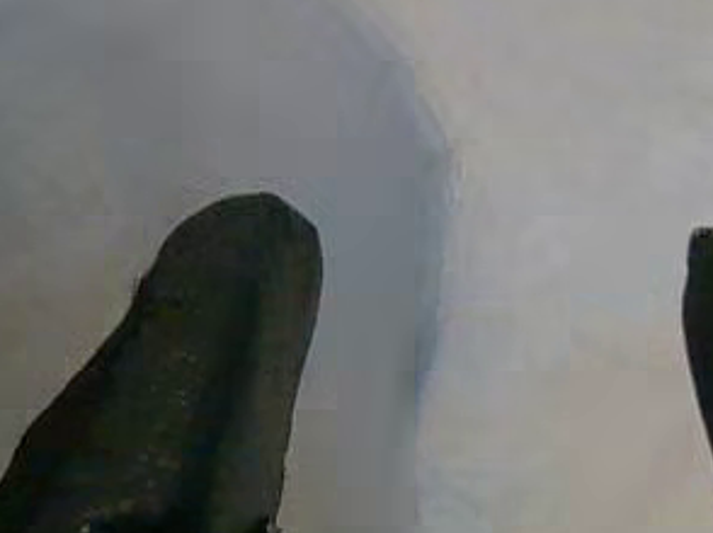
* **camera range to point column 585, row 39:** 66.4 cm
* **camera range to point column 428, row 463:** 38.1 cm
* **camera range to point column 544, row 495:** 36.5 cm
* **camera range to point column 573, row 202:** 50.8 cm
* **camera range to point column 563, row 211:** 50.3 cm
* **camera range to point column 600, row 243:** 47.9 cm
